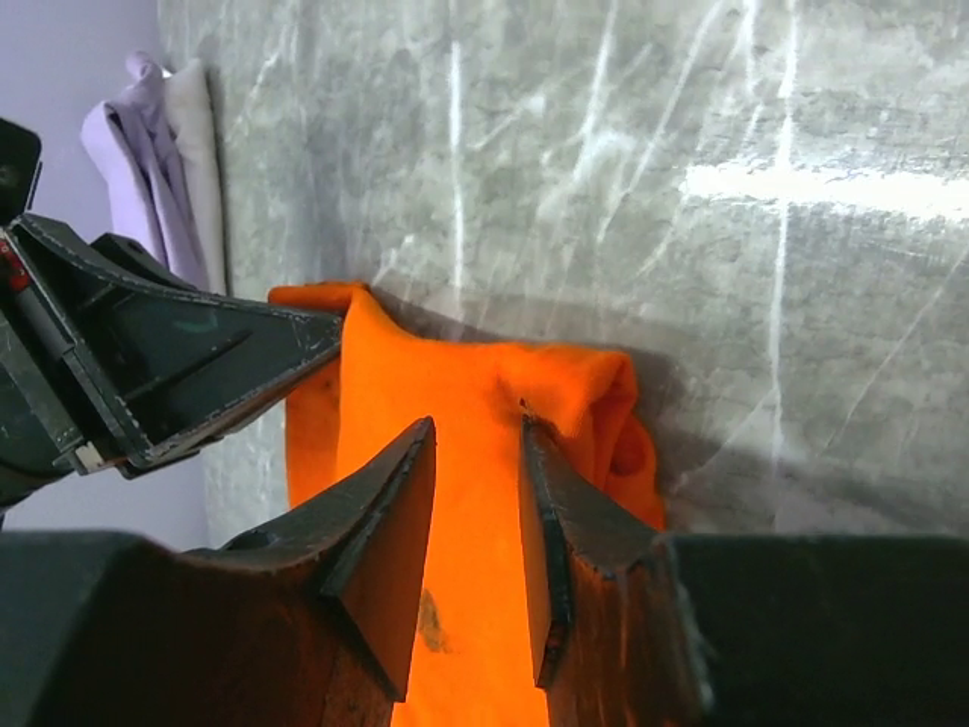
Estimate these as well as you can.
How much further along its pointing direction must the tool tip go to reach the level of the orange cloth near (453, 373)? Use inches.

About 0.9 in

